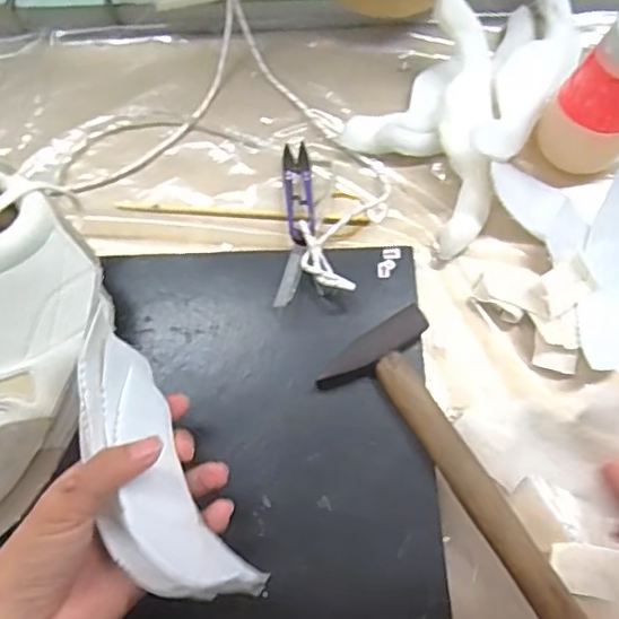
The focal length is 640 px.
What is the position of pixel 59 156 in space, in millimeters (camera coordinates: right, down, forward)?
(-195, -119, 498)

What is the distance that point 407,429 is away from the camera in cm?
40.2

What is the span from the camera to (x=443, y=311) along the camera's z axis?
46.5cm

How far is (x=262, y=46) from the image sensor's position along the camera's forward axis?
526mm

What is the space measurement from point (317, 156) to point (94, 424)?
27.5cm

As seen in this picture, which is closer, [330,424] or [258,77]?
[330,424]

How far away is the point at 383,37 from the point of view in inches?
21.02

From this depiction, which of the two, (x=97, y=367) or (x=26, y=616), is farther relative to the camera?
(x=97, y=367)

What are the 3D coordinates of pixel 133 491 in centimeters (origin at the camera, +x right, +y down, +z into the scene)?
(-8.7, 9.0, 31.7)

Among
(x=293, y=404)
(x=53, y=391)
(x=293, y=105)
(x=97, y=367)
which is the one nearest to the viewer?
(x=97, y=367)

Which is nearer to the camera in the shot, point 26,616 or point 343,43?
point 26,616

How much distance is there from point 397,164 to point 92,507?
1.080 feet

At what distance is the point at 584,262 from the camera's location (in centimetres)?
45.5

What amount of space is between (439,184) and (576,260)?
11.6 centimetres

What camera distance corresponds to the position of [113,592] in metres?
0.321

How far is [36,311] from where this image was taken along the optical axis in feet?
1.202

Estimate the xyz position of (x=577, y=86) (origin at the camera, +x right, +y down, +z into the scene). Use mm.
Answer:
(186, -154, 443)

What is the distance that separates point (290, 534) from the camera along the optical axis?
0.391 meters

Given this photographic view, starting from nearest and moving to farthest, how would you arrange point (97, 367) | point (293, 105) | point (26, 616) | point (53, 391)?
point (26, 616) → point (97, 367) → point (53, 391) → point (293, 105)

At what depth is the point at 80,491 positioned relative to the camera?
30.4cm

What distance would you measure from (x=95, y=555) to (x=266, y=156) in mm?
312

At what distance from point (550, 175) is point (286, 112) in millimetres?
217

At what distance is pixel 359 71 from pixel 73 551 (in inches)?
16.44
